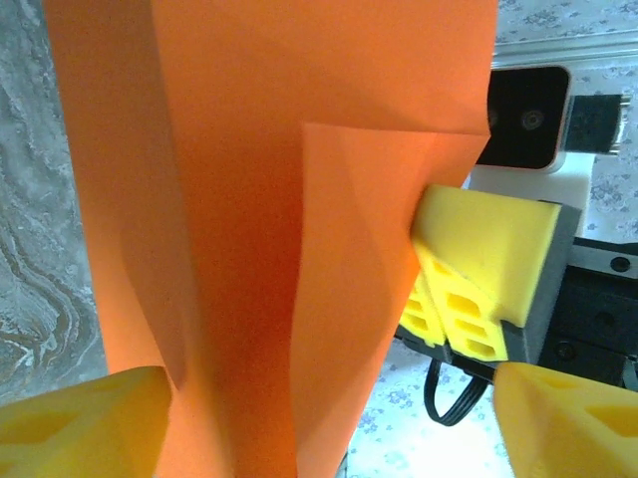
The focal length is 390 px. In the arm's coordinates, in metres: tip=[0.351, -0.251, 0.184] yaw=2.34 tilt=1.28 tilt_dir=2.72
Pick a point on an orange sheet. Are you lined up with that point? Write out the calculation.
Orange sheet: at (249, 198)
Spot straight below the gripper: (329, 386)
Offset right in the picture ≈ -0.025 m
Offset up in the picture ≈ 0.043 m
Picture right, in the arm's axes = (cos(yaw), sin(yaw)) = (cos(2.34), sin(2.34)) = (-0.696, 0.718)
Picture up, in the arm's axes = (-sin(yaw), cos(yaw)) = (-0.718, -0.696)
Move = offset right · picture right + offset up · picture up = -0.025 · (-0.696, 0.718) + 0.043 · (-0.718, -0.696) = (-0.013, -0.048) m
Goal = tip + move = (0.351, -0.251) + (-0.013, -0.048) = (0.338, -0.299) m
Distance to move = √((-0.013)² + (-0.048)²) = 0.050 m
Lined up (within 0.02 m)? 0.050 ≥ 0.02, so no
